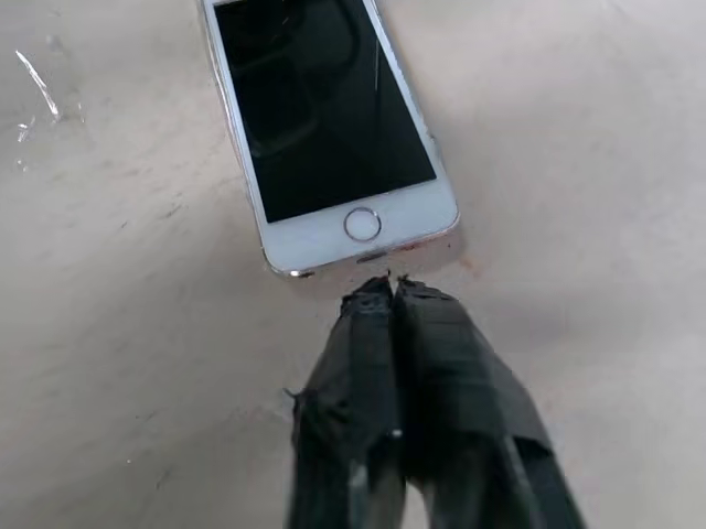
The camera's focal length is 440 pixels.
Q1. What's the camera's distance to the spot at pixel column 643, row 490?
(A) 2.3 centimeters (B) 11.0 centimeters (C) 24.0 centimeters (D) 5.0 centimeters
A1. B

Q2. Does the spot at pixel column 545, row 309 sit beyond the 19 centimeters mark from the camera?
(A) No (B) Yes
A2. A

Q3. Is it the spot at pixel column 214, row 30 or the spot at pixel column 368, row 244 that's farther from the camera?
(A) the spot at pixel column 214, row 30 (B) the spot at pixel column 368, row 244
A3. A

Q4. Need depth of the spot at pixel column 173, row 185 from the camera.
(A) 33.4 centimeters (B) 13.3 centimeters (C) 21.0 centimeters (D) 52.9 centimeters
A4. B

Q5. Give an estimate of the distance between the spot at pixel column 368, row 244 and the spot at pixel column 643, row 490.
(A) 9.5 centimeters (B) 20.1 centimeters (C) 13.8 centimeters
A5. A

Q6. the spot at pixel column 495, row 213 further than 22 centimeters from cam
(A) No (B) Yes
A6. A

Q7. Give the depth of the spot at pixel column 585, row 248 relative to the camera.
(A) 18.3 centimeters (B) 13.0 centimeters
A7. B

Q8. Between the spot at pixel column 173, row 185 and the spot at pixel column 214, row 30, how far is it?
(A) 1.9 centimeters (B) 3.2 centimeters (C) 5.5 centimeters (D) 9.3 centimeters
A8. C

